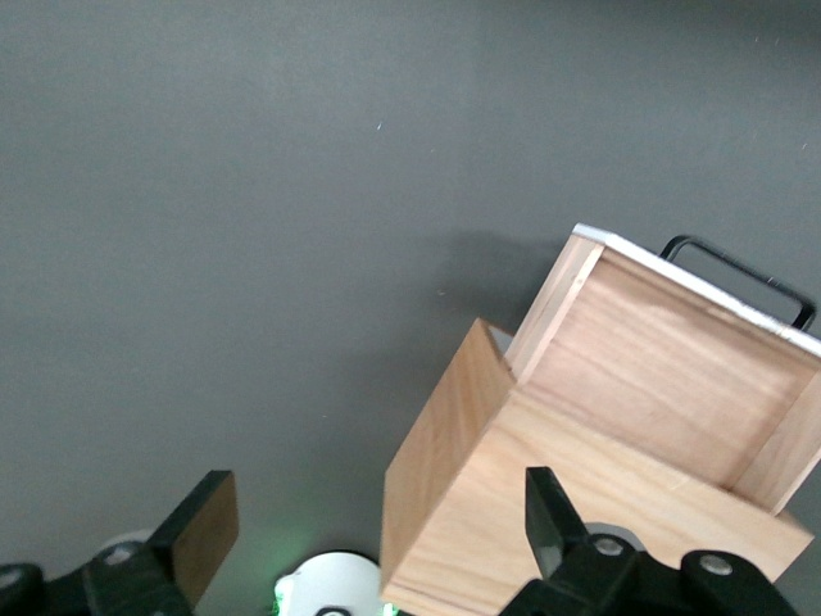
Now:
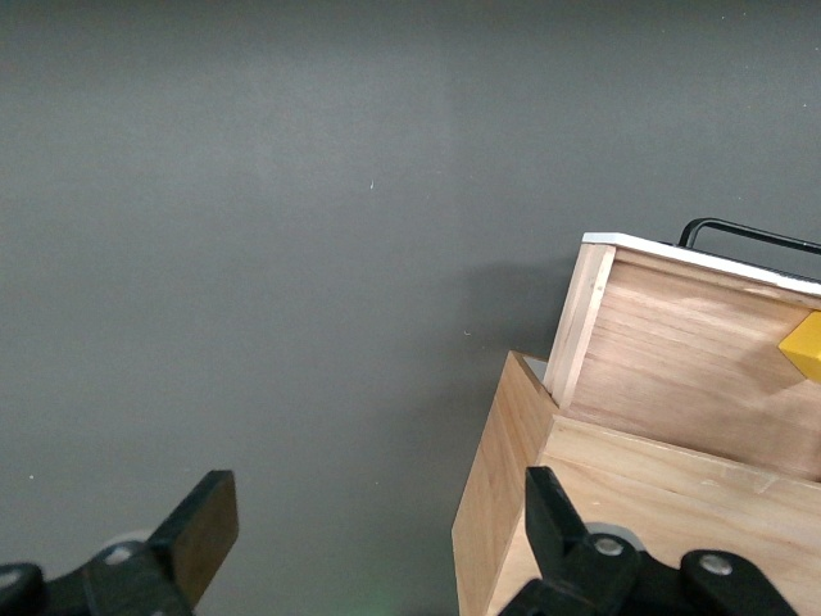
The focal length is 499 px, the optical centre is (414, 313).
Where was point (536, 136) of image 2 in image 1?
[552, 115]
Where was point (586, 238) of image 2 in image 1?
[578, 229]
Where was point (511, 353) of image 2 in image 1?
[478, 320]
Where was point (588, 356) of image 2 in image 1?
[553, 341]
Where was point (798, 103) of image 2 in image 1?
[799, 142]
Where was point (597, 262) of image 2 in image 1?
[583, 256]
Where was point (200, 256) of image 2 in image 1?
[188, 158]
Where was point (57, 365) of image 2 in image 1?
[15, 238]
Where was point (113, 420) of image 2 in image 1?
[69, 306]
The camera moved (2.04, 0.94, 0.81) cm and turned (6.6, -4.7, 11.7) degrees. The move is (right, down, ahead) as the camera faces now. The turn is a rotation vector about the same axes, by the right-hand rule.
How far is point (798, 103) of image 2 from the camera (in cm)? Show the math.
In image 1: (799, 142)
Lens distortion: small
Corrected for the turn = (799, 142) rotated by (-6.6, 4.7, -11.7) degrees = (811, 116)
Shift in x = 811 − 798 = 13 px
Pixels from centre = 811 − 414 = 397 px
Depth = (focal length × move right − pixels from centre × move ahead) / shift = (499 × 2.04 − 397 × 0.81) / 13 = (1017.96 − 321.57) / 13 = 696.39 / 13 = 53.6 cm
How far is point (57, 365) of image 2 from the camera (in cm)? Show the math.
In image 1: (15, 238)
Lens distortion: small
Corrected for the turn = (15, 238) rotated by (-6.6, 4.7, -11.7) degrees = (78, 372)
Shift in x = 78 − 57 = 21 px
Pixels from centre = 78 − 414 = -336 px
Depth = (focal length × move right − pixels from centre × move ahead) / shift = (499 × 2.04 − (-336) × 0.81) / 21 = (1017.96 − (-272.16)) / 21 = 1290.12 / 21 = 61.4 cm
